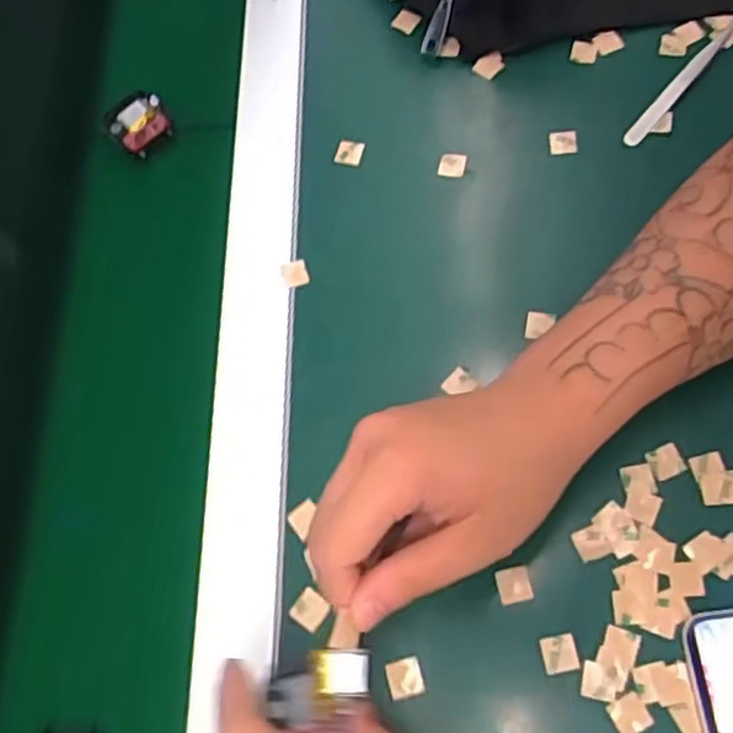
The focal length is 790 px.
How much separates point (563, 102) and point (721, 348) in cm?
20.0

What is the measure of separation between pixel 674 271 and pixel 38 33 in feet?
2.730

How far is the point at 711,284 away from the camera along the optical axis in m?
0.350

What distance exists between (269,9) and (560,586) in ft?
1.394

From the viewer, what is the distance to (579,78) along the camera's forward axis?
48.8 cm

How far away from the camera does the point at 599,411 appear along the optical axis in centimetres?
34.0

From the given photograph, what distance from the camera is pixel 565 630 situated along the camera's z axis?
0.373m

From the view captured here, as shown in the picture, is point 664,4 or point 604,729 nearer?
point 604,729

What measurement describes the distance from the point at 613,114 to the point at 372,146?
0.491ft

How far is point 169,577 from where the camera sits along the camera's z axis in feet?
1.743

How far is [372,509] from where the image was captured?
308 millimetres

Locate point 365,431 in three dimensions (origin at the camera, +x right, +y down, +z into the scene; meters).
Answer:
(0.000, 0.026, 0.329)

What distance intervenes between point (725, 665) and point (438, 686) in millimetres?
130

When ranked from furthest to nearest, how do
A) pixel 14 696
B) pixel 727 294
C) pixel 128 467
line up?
pixel 128 467
pixel 14 696
pixel 727 294

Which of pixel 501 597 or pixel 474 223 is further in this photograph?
pixel 474 223

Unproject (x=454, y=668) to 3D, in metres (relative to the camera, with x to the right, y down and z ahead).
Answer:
(0.042, 0.141, 0.375)

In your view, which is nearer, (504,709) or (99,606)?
(504,709)

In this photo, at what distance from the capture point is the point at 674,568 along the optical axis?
1.228 ft

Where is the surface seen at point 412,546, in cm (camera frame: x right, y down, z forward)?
(1.9, 7.1, 31.7)

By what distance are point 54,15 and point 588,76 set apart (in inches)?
27.41

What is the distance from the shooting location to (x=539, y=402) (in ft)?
1.110

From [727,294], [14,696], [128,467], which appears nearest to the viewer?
[727,294]

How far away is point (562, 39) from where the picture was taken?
0.495m
